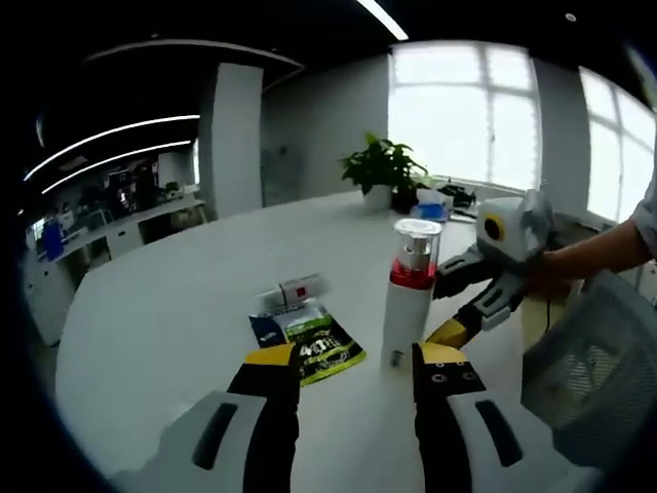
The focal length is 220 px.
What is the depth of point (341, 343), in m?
0.259
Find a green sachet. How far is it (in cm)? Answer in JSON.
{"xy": [324, 348], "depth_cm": 25.1}
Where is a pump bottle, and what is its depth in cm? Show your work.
Pixel: (409, 298)
Edges: (387, 292), (431, 298)
Size in the image = √((431 − 387)² + (298 − 292)²) = 44 px
True size ≈ 3.7 cm
Depth = focal length × true size / size in the image = 220 × 3.7 / 44 = 18.5 cm
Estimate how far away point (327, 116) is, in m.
2.444
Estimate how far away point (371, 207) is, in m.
0.988
